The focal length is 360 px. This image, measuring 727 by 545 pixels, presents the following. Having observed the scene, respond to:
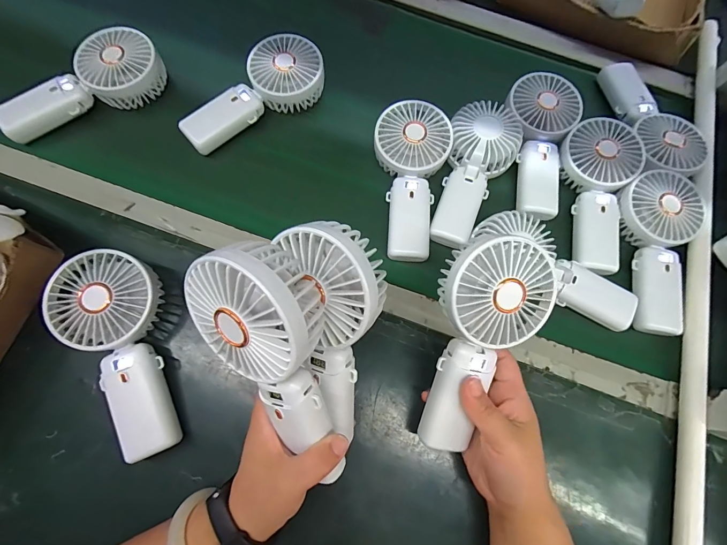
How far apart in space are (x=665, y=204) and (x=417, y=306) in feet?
0.990

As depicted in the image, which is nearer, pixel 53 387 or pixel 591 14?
pixel 53 387

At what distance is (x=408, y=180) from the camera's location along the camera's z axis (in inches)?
15.71

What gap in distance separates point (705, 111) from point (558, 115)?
0.688ft

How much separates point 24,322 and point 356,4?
1.815 feet

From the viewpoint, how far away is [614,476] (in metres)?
0.337

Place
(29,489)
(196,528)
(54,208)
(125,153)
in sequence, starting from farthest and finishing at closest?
(125,153), (54,208), (29,489), (196,528)

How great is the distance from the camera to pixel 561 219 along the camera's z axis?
0.419 m

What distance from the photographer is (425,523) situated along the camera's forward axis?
318 millimetres

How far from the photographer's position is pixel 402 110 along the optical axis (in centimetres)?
41.1

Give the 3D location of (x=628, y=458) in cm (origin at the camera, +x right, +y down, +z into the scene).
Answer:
(25.5, 17.9, 34.3)

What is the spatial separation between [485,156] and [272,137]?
0.857 ft

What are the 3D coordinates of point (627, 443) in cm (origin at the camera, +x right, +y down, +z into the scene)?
(25.6, 16.6, 34.6)

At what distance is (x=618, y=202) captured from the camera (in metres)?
0.409

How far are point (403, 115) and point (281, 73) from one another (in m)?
0.153

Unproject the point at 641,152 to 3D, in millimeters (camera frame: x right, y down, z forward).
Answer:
(318, -137, 408)

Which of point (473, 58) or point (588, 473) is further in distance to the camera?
point (473, 58)

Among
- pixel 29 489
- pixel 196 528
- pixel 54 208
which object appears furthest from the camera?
pixel 54 208

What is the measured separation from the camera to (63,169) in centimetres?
38.4

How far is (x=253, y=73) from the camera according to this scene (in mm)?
415

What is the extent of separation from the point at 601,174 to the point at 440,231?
19.9 cm

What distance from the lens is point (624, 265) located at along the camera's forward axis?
1.330 feet

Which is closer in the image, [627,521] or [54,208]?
[627,521]
